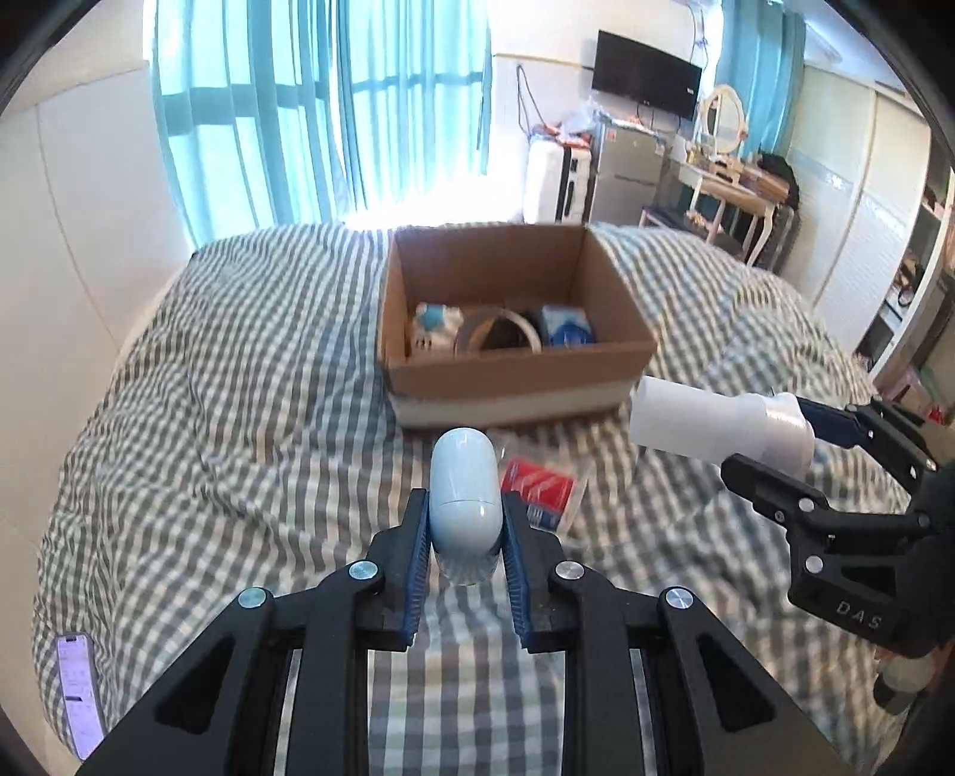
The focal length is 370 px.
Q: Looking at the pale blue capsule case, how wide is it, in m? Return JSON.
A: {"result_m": 0.020}
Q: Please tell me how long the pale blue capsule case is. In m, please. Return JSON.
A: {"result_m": 0.051}
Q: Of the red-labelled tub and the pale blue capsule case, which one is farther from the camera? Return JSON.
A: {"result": "red-labelled tub"}
